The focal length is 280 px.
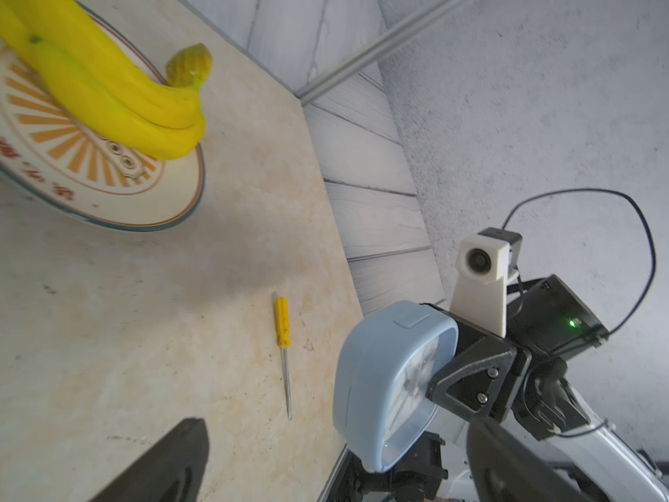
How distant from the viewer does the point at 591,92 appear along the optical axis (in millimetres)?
573

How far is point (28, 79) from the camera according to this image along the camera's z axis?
207mm

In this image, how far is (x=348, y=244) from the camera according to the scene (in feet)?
2.484

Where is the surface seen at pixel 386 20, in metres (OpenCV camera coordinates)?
(0.121, -0.506, 0.688)

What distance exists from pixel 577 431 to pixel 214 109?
60.7 cm

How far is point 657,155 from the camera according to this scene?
0.540 metres

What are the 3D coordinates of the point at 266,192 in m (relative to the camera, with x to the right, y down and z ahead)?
(-0.116, -0.092, 0.484)

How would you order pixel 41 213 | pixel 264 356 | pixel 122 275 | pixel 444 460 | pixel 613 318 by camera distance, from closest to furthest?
pixel 41 213, pixel 122 275, pixel 264 356, pixel 444 460, pixel 613 318

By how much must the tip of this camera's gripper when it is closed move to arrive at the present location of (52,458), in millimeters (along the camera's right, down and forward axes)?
(-178, 69, 76)

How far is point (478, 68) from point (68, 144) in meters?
0.737

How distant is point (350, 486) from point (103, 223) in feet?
1.586

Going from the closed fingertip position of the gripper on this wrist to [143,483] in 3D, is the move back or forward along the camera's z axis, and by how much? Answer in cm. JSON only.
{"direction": "back", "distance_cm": 3.3}

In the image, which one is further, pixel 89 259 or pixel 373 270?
pixel 373 270

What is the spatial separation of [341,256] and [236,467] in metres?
0.496

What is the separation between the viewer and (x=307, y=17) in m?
0.580

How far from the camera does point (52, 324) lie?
18.7 cm

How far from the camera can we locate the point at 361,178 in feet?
2.432

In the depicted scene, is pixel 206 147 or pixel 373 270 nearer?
pixel 206 147

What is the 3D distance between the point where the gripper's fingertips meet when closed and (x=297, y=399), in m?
0.354

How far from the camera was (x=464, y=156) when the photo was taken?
0.671m

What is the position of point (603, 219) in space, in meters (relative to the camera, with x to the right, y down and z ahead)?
(0.533, -0.058, 0.572)

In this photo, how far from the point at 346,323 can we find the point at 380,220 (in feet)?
0.878

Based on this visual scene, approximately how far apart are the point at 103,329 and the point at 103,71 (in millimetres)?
180

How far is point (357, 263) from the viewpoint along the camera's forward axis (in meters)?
0.756

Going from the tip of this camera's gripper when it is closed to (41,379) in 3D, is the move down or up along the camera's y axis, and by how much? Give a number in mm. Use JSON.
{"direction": "down", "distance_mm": 24}

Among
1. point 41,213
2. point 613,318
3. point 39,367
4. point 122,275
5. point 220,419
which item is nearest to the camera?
point 39,367

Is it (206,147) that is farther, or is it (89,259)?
(206,147)
